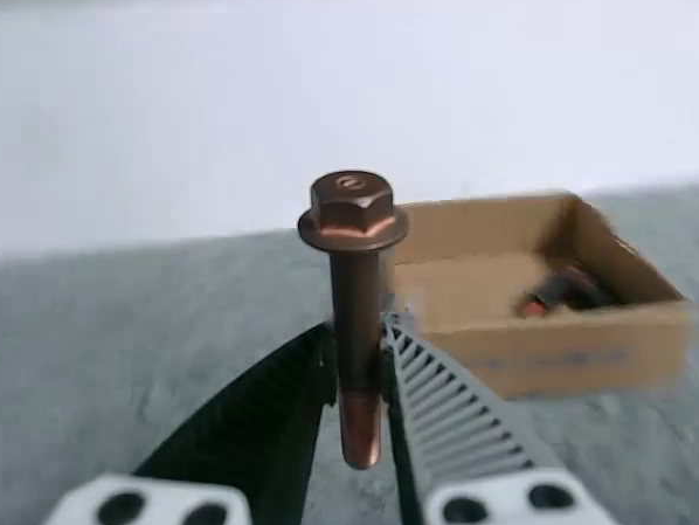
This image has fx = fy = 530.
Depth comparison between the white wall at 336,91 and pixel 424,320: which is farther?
The white wall at 336,91.

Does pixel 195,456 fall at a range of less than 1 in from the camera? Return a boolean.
False

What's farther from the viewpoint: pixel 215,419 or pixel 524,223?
Pixel 524,223.

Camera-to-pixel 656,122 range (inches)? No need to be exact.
Around 19 in.

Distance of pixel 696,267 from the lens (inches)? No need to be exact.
Around 16 in.

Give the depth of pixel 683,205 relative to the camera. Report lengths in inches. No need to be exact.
Around 20 in.

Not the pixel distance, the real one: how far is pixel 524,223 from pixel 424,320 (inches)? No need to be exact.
Around 5 in.

